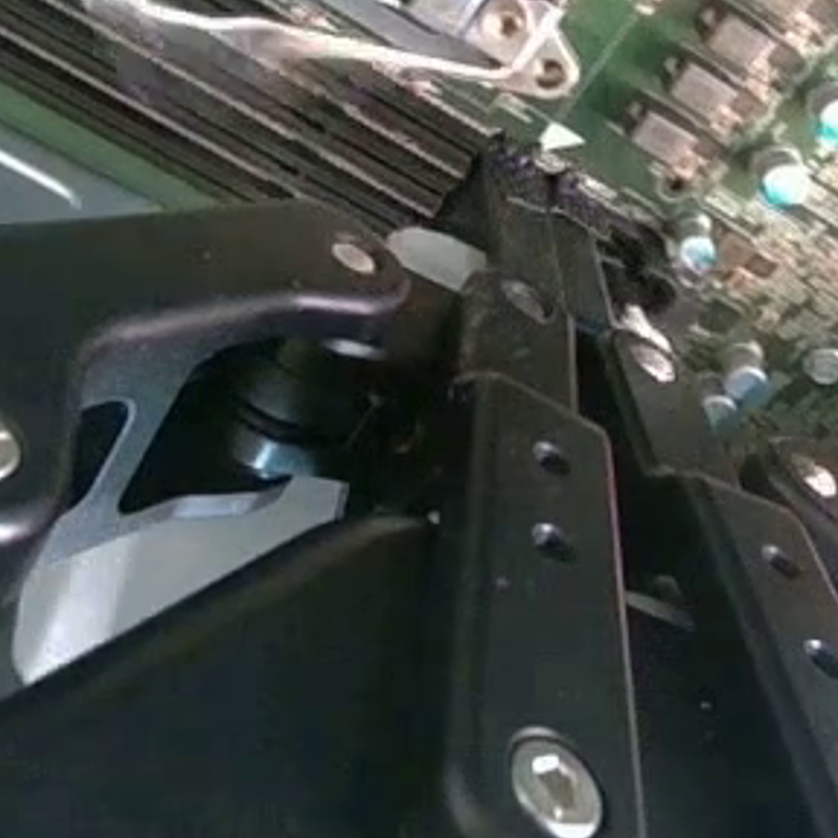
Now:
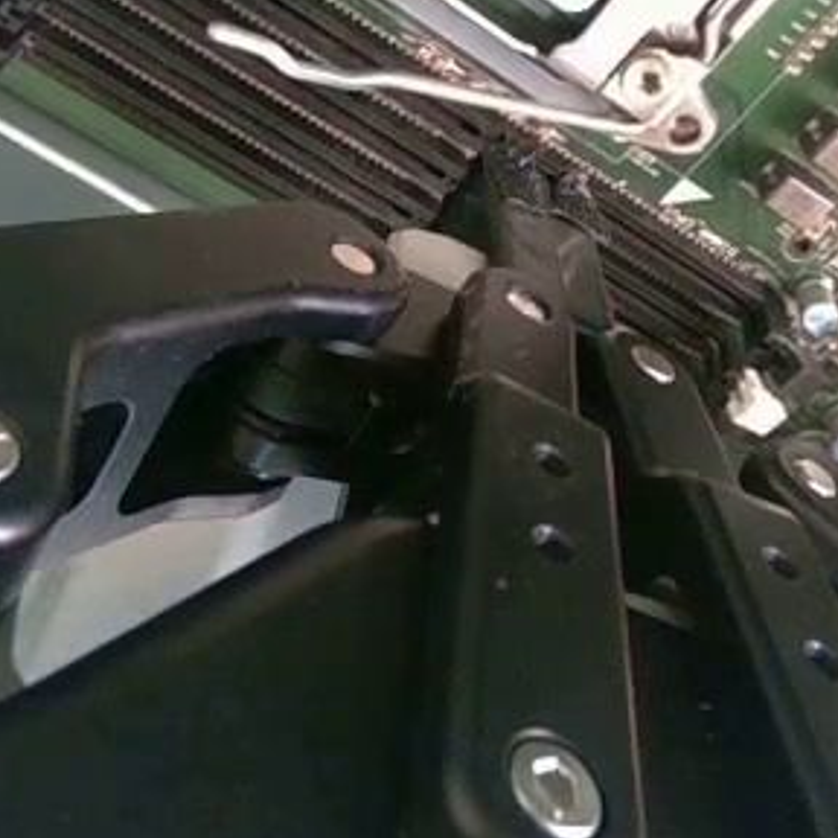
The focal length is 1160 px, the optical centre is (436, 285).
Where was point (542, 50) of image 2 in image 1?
[403, 0]
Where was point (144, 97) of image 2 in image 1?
[37, 70]
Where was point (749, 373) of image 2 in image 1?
[632, 310]
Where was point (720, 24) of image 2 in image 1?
out of view
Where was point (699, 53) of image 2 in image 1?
out of view
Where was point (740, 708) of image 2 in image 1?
on the gripper
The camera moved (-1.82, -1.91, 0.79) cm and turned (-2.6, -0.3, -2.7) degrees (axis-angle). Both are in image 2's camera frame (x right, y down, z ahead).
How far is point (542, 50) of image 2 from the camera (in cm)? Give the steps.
Same point in image 1: (403, 0)
Lens distortion: small
Corrected for the turn = (403, 0) rotated by (2.6, 0.3, 2.7) degrees = (424, -58)
Shift in x = 424 - 542 = -118 px
Pixels from centre = 424 - 436 = -12 px
Depth = (focal length * move right - pixels from centre * move ahead) / shift = (1160 * (-1.82) - (-12) * 0.79) / (-118) = (-2111.2 - (-9.48)) / (-118) = -2101.72 / (-118) = 17.8 cm
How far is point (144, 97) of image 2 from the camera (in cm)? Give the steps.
Same point in image 1: (37, 70)
Lens distortion: small
Corrected for the turn = (37, 70) rotated by (2.6, 0.3, 2.7) degrees = (52, -3)
Shift in y = -3 - 97 = -100 px
Pixels from centre = -3 - 285 = -288 px
Depth = (focal length * move down - pixels from centre * move ahead) / shift = (1160 * (-1.91) - (-288) * 0.79) / (-100) = (-2215.6 - (-227.52)) / (-100) = -1988.08 / (-100) = 19.9 cm
